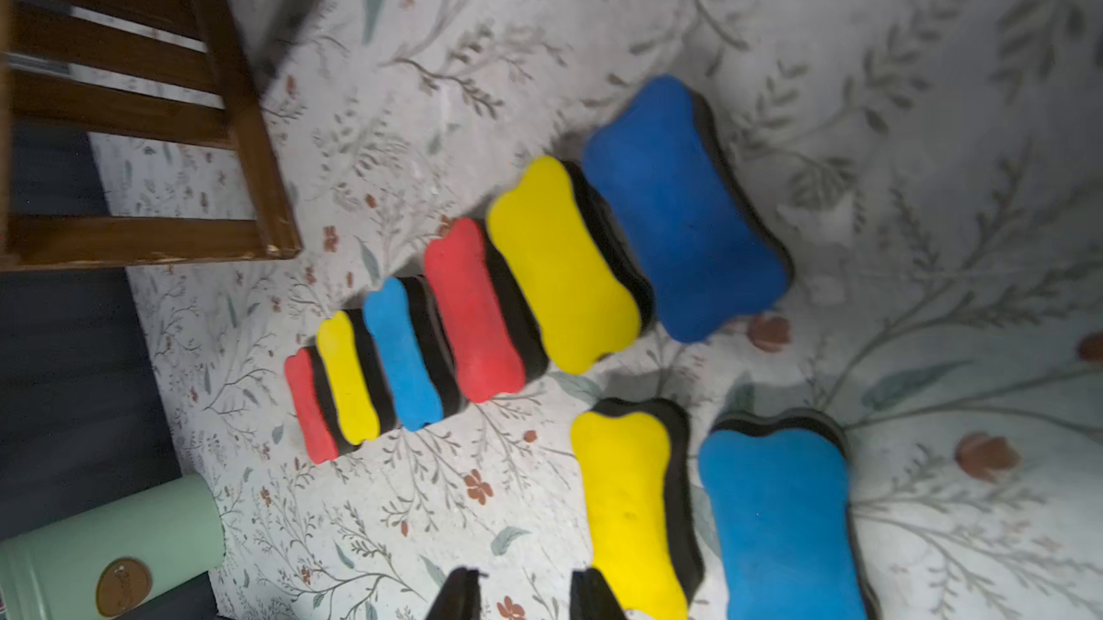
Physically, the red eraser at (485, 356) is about 2.6 in in length.
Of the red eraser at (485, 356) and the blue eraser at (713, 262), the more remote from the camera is the red eraser.
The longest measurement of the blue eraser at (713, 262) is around 2.6 in.
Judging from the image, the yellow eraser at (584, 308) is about 2.6 in long.
